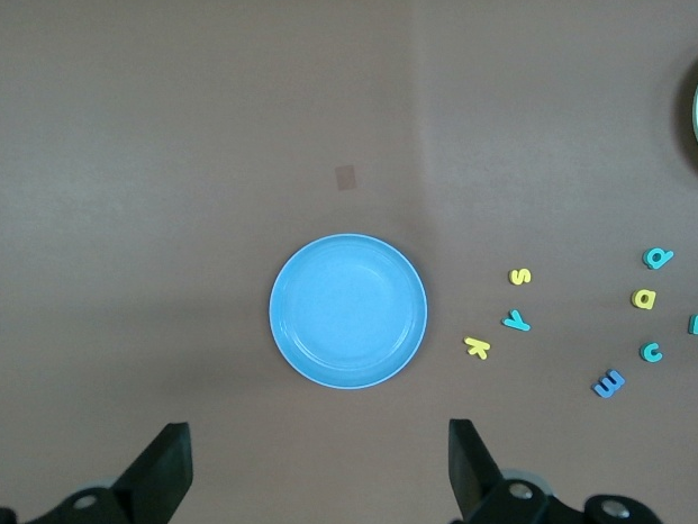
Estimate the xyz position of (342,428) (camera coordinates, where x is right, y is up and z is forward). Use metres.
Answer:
(-0.009, -0.223, 0.579)

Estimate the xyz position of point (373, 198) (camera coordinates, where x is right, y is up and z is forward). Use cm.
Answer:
(3.1, 8.1, 55.7)

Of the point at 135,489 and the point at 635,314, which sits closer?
the point at 135,489

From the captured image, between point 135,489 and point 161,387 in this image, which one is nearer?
point 135,489

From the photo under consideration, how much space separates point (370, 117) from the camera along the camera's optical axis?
1.802 feet

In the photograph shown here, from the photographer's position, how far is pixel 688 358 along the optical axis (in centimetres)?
56.9

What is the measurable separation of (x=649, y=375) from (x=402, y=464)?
1.143 feet

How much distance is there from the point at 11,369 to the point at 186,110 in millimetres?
415

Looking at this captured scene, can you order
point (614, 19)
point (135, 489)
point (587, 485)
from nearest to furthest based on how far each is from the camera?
point (135, 489)
point (614, 19)
point (587, 485)

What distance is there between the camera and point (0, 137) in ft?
1.817

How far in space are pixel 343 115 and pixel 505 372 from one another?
39.5 centimetres

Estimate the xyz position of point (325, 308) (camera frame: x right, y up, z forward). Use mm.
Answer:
(-30, -60, 562)

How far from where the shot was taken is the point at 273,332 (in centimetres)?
54.4

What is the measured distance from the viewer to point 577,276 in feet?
1.846

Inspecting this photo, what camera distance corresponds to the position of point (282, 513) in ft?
1.931

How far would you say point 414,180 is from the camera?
0.555 m

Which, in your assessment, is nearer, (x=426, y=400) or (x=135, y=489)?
(x=135, y=489)

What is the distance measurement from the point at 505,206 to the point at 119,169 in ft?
1.629

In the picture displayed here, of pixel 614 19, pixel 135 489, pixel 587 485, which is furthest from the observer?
pixel 587 485

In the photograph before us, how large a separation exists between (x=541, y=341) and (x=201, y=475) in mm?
489

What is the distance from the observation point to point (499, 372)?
22.56 inches

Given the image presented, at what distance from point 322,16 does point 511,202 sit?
0.334 meters

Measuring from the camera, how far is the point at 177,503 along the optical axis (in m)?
0.137
